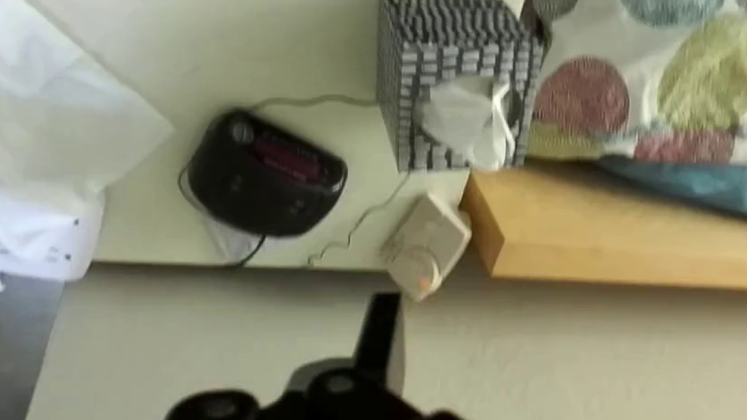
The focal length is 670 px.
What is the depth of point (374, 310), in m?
0.143
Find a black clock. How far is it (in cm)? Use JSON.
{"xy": [266, 175], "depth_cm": 63.1}
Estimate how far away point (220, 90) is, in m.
0.632
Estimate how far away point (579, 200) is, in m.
0.775
